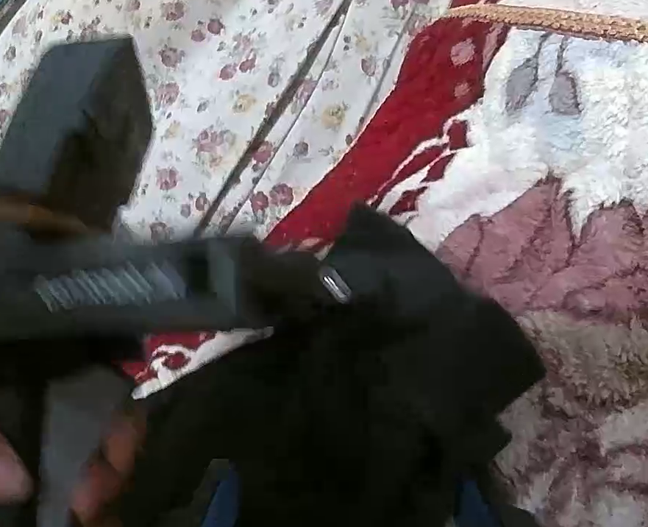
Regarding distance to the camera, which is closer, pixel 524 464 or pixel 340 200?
pixel 524 464

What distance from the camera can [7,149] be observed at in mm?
111

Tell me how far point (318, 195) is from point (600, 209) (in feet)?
0.912

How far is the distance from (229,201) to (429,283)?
1.288 ft

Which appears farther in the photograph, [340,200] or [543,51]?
[340,200]

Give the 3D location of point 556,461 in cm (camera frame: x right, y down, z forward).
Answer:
(6.1, 4.9, 9.9)

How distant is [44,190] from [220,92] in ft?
1.416

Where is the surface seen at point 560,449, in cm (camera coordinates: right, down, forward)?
(6.3, 4.7, 10.1)

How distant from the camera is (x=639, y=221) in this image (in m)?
0.118

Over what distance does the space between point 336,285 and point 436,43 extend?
269 mm

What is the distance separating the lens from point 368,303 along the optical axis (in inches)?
5.02

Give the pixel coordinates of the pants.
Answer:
[335, 422]

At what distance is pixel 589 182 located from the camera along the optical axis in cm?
14.7

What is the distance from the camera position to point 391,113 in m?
0.363

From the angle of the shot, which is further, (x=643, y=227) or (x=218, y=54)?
(x=218, y=54)

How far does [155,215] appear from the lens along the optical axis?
517 millimetres

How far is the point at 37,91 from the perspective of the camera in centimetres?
11.6

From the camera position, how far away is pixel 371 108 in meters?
0.452
